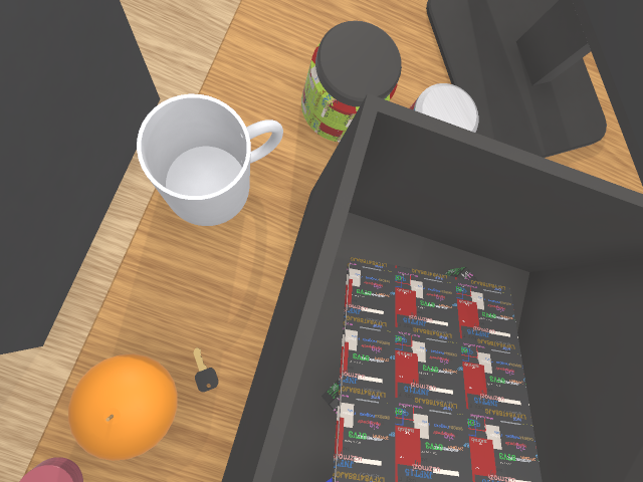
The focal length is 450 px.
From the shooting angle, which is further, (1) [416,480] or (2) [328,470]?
(2) [328,470]

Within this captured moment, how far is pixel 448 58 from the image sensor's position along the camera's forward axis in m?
0.50

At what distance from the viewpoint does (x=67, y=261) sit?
1.19 metres

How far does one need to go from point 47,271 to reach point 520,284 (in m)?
1.08

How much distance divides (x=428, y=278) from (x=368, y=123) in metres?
0.21

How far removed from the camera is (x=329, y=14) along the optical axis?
49.3 centimetres

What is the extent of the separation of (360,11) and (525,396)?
0.42 metres

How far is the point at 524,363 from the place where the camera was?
17.56 inches

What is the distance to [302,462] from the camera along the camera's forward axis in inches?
16.51

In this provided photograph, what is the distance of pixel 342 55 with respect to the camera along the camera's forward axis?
0.38 metres

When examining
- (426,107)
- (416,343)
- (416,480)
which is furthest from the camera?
(416,343)

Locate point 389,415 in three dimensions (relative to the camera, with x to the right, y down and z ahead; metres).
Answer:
(0.051, 0.132, 0.340)

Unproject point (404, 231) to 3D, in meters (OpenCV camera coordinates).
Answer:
(0.086, -0.010, 0.468)

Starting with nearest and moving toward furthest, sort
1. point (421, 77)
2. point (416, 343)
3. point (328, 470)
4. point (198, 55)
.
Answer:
point (416, 343) < point (328, 470) < point (421, 77) < point (198, 55)

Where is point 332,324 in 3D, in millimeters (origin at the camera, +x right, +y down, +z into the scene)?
(10, 83, 442)

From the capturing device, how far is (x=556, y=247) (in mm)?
381

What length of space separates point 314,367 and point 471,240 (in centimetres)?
19.4

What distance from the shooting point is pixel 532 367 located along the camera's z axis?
0.43m

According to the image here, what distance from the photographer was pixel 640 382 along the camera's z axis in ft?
1.04

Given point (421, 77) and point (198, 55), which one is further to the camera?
point (198, 55)

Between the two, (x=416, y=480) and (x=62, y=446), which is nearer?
(x=416, y=480)

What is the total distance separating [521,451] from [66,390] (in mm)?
385

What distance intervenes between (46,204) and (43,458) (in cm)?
73.6
